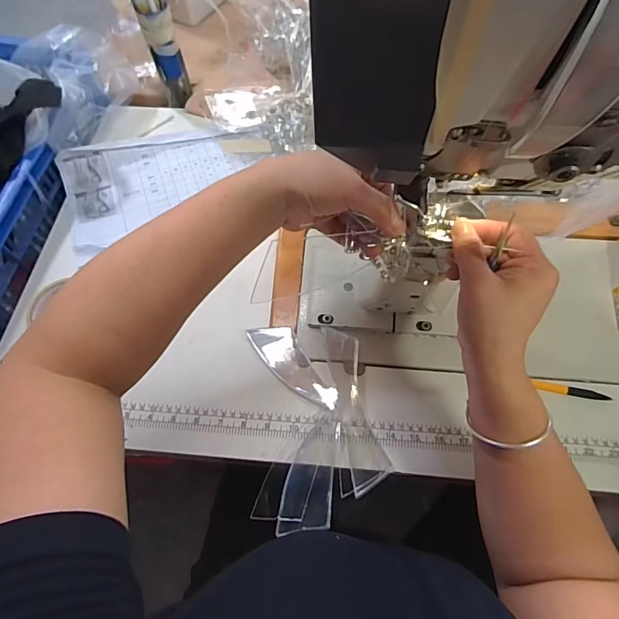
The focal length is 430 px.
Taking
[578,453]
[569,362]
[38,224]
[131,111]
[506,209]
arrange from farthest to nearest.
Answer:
[131,111] > [38,224] > [506,209] > [569,362] > [578,453]

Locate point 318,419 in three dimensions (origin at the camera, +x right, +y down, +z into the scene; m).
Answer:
(0.010, 0.116, 0.460)

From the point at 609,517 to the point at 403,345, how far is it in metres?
0.418

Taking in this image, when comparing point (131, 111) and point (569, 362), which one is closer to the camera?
point (569, 362)

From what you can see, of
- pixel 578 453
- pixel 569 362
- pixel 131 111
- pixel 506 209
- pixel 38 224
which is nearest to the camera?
pixel 578 453

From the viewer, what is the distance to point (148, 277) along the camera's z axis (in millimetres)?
286

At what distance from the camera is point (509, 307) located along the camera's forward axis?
305mm

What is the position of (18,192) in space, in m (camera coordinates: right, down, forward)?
(-0.369, -0.148, 0.549)

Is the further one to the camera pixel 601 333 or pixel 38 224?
pixel 38 224

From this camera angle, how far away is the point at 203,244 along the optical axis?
0.977 ft

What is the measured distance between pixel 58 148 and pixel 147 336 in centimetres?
45.5

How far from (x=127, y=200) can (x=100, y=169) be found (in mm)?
68

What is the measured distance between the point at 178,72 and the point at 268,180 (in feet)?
1.549

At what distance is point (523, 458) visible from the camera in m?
0.325

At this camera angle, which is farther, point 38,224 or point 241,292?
point 38,224

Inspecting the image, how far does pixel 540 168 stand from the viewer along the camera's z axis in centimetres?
22.1

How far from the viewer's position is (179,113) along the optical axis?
0.692 metres

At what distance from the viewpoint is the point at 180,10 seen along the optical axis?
76.1cm

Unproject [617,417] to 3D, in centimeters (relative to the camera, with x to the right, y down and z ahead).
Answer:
(32.5, 11.4, 45.8)

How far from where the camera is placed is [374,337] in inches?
19.69

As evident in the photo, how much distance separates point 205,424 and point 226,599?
0.756 feet

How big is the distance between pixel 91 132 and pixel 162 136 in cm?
10.4

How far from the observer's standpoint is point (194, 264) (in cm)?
29.8
